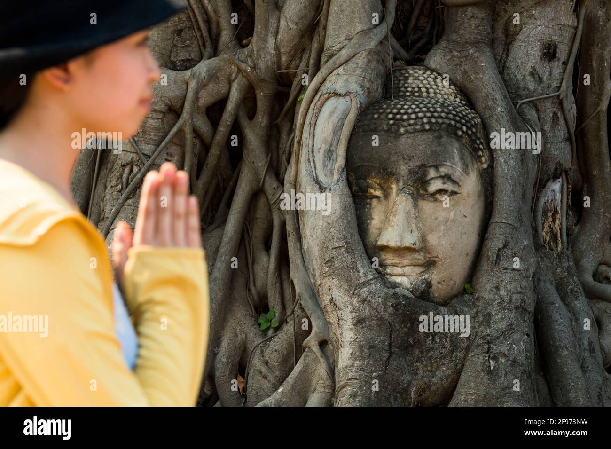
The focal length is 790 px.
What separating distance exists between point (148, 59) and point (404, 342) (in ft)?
7.67

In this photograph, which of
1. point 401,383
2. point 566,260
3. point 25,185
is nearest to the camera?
point 25,185

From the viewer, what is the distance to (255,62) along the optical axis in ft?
14.3

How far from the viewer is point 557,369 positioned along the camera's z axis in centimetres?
365

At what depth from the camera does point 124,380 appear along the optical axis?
41.4 inches

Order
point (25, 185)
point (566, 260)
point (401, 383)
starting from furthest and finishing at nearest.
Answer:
point (566, 260)
point (401, 383)
point (25, 185)

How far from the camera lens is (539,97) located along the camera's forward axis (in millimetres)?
4090

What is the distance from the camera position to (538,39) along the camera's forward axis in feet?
13.6

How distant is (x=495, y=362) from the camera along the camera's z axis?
3.40 metres

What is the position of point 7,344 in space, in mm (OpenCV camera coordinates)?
(-385, 156, 1018)

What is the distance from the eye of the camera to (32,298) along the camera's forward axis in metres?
0.99

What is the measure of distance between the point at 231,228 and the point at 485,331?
62.3 inches

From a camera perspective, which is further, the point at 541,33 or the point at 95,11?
the point at 541,33

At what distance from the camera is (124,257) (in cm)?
128

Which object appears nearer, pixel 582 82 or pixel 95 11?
pixel 95 11

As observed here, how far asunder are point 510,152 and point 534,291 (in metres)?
0.66

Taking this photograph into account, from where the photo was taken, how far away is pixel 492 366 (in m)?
3.39

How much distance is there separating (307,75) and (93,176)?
1398mm

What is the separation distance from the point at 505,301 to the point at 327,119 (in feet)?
3.75

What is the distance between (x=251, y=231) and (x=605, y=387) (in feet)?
6.70

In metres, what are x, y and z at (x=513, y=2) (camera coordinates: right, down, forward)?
(1.11, -1.18, 4.19)

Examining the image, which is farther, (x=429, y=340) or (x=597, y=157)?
(x=597, y=157)

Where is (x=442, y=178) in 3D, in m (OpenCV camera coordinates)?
(0.61, -0.20, 3.49)
